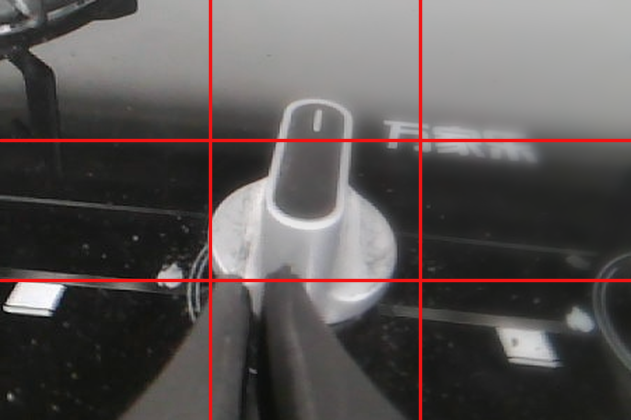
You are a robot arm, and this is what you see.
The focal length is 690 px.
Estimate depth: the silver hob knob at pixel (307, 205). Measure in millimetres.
131 millimetres
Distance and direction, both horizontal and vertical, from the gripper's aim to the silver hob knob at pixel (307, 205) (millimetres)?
right by 10 millimetres / up by 12 millimetres
